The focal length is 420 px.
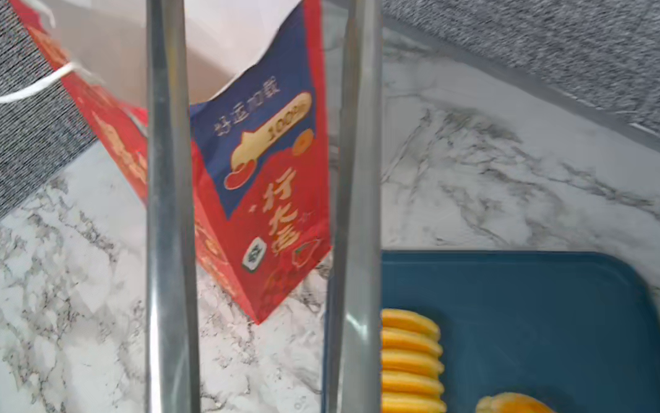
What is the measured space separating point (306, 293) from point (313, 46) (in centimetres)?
24.3

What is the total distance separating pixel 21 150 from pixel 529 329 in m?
0.665

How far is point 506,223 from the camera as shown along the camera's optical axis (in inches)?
17.63

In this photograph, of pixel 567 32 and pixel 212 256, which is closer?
pixel 212 256

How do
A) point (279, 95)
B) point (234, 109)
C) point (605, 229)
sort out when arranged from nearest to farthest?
point (234, 109) < point (279, 95) < point (605, 229)

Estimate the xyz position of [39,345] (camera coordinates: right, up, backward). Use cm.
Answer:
(-32.5, -14.5, -41.1)

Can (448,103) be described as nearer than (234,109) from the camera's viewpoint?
No

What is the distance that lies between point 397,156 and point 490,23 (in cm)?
18.6

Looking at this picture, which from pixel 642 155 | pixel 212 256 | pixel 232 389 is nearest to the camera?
pixel 212 256

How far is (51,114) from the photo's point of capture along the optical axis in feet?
1.839

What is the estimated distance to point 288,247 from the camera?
36.3cm

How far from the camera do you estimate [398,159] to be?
19.75 inches

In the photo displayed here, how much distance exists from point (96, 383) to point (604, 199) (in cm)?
53.6

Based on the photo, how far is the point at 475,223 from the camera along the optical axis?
45.1 centimetres

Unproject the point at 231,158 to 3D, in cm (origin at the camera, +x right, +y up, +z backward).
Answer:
(-5.9, 2.6, -23.9)

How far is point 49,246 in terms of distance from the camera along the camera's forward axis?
47.9 centimetres

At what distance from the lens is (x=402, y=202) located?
0.471 m

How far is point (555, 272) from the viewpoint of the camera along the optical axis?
41.4cm

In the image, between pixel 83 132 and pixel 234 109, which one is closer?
pixel 234 109

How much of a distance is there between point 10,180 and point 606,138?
0.761 metres

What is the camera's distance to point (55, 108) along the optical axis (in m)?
0.561

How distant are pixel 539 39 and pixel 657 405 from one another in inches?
13.72

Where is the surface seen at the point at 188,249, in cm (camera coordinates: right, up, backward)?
(-2.8, -0.8, -7.8)
